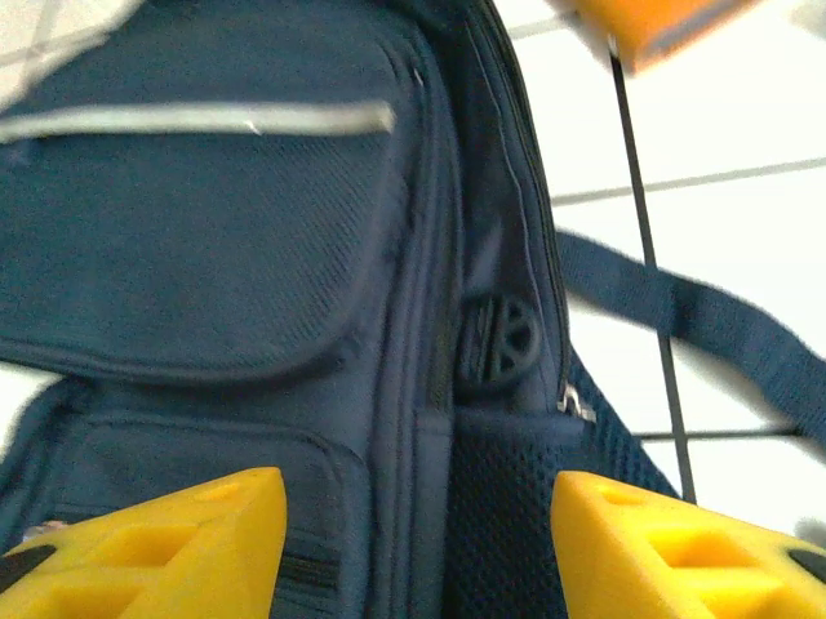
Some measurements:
In a horizontally flipped copy of this photo, which side would the grey strip at (194, 119) be on compared with the strap at (684, 316), left or right?
right

With zero at the image's left edge, would a horizontal ruler reading at the strap at (684, 316) exceed one at the round dark fitting at (497, 343)?
yes

For the slowest grab of the grey strip at (194, 119), should the gripper parked at the right or left edge of the picture be used?
right

